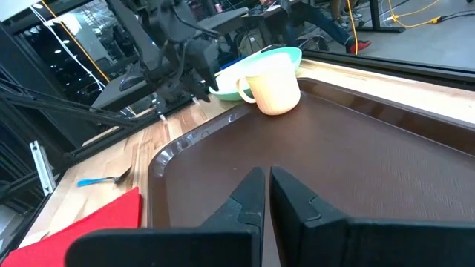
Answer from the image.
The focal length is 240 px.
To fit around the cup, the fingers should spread 11.6 centimeters.
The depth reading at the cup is 40.6 centimeters.
